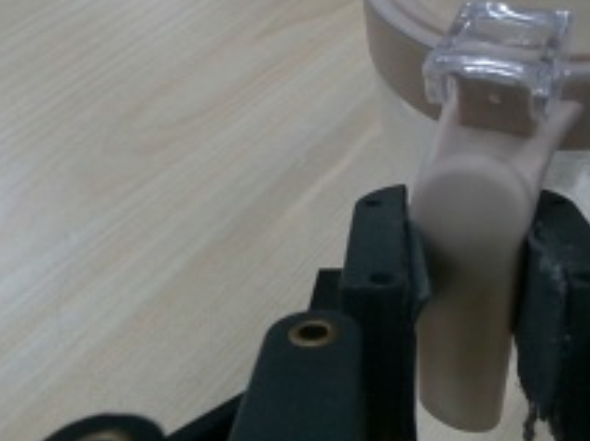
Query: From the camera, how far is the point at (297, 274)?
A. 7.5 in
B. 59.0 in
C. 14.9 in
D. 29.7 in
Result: A. 7.5 in
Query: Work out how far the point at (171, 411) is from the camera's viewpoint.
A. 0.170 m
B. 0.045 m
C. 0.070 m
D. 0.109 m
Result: A. 0.170 m
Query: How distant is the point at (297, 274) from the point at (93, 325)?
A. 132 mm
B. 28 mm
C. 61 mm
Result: C. 61 mm
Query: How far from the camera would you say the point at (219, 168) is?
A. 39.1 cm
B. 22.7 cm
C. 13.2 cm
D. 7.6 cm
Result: B. 22.7 cm
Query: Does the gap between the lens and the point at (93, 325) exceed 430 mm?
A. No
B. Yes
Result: A. No
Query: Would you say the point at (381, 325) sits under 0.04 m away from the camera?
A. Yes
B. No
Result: B. No
